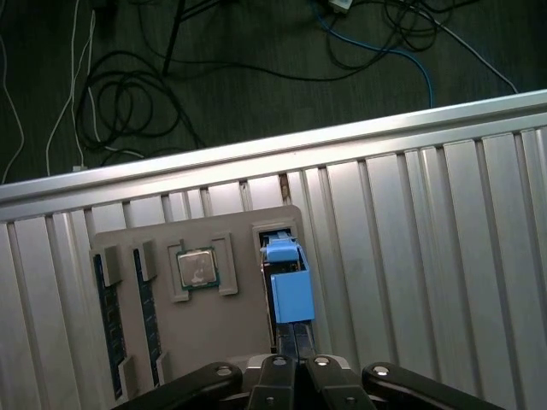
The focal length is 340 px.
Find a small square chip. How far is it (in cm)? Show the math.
Position in the image: (197, 264)
Edges: (194, 249), (201, 287)
Size in pixels = √((201 - 194)² + (287 - 249)²) = 39 px
True size ≈ 3.7 cm
Distance from the camera = focal length · true size / size in pixels = 340 · 3.7 / 39 = 32.3 cm
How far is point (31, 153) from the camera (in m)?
1.197
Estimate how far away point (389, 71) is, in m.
1.165
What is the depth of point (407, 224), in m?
0.339
